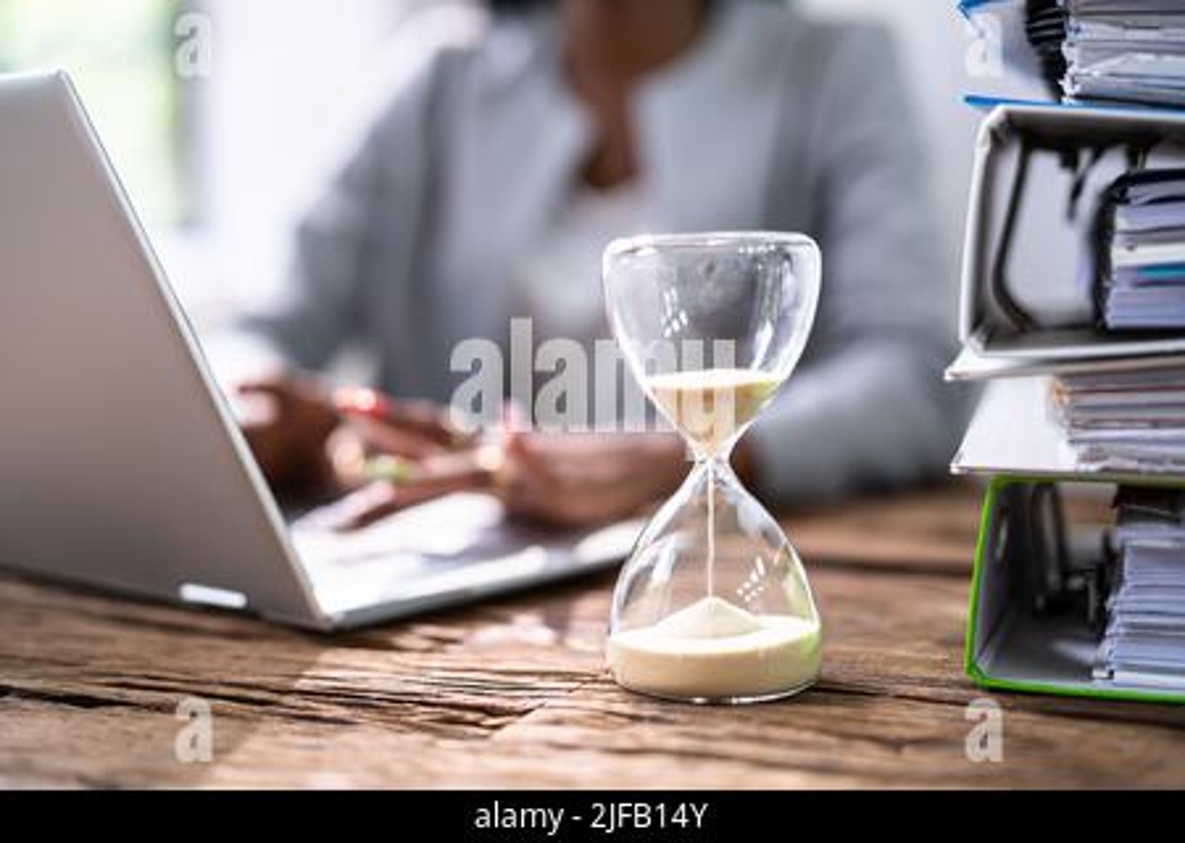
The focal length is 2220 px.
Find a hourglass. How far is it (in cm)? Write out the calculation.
Position in the image: (712, 528)
Opposite edges: (712, 238), (717, 702)
Apparent size = √((717 - 712)² + (702 - 238)²) = 464 px
True size ≈ 15.0 cm
Distance from the camera = focal length · true size / apparent size = 2220 · 15.0 / 464 = 71.8 cm
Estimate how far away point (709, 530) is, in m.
0.737
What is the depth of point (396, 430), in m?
1.088
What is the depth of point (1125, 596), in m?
0.725
